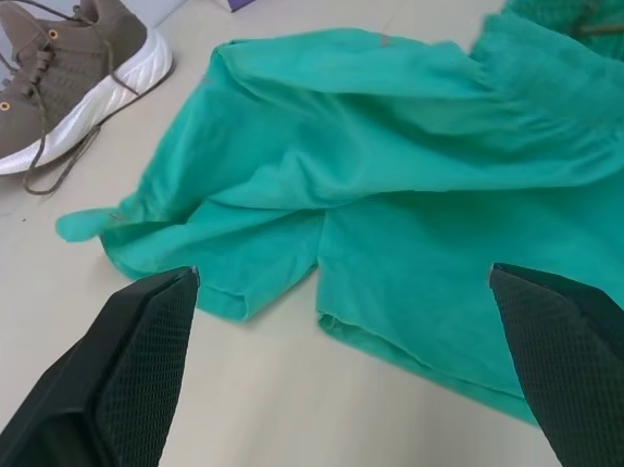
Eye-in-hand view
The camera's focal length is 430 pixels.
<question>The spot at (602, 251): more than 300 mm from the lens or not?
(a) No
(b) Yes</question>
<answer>(a) No</answer>
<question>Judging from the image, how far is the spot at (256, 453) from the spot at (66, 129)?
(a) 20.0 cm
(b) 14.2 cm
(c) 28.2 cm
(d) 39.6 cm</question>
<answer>(d) 39.6 cm</answer>
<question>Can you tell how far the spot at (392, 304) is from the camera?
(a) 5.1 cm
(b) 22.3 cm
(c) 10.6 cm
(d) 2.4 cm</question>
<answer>(b) 22.3 cm</answer>
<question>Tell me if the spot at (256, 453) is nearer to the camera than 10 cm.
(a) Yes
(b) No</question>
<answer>(b) No</answer>
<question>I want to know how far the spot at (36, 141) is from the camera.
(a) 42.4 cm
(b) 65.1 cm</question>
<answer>(a) 42.4 cm</answer>
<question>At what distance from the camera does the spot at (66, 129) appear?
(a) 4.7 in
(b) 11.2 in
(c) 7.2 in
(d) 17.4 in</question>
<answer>(d) 17.4 in</answer>
